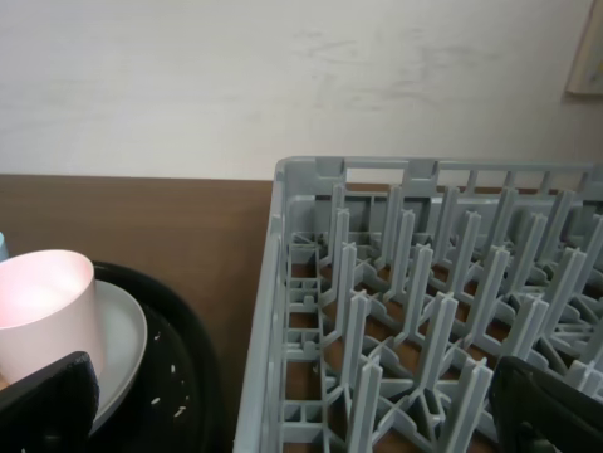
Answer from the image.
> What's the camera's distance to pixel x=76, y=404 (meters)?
0.085
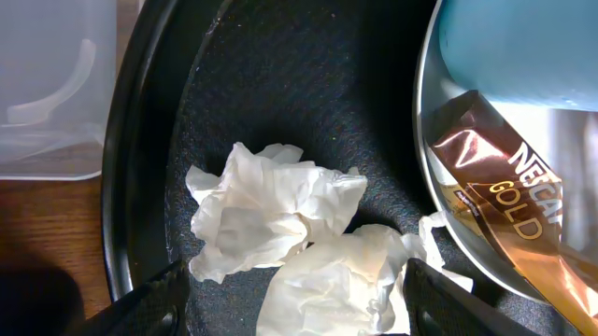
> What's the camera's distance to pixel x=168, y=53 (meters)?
0.109
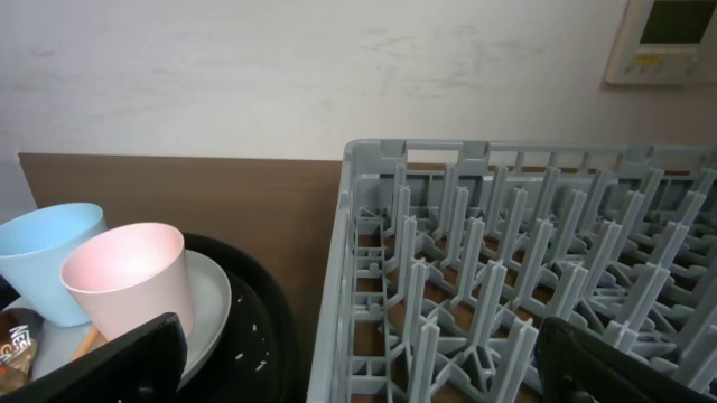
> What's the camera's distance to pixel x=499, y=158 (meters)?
0.480
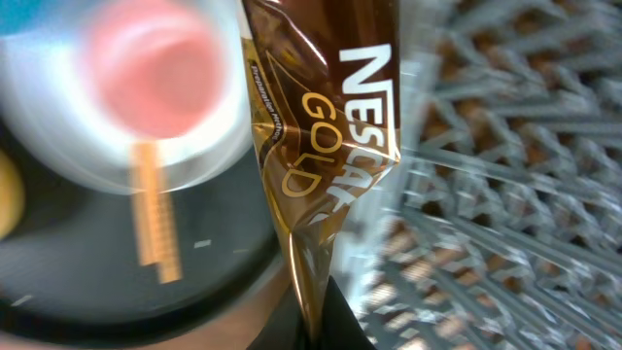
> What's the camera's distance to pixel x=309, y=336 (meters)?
0.068
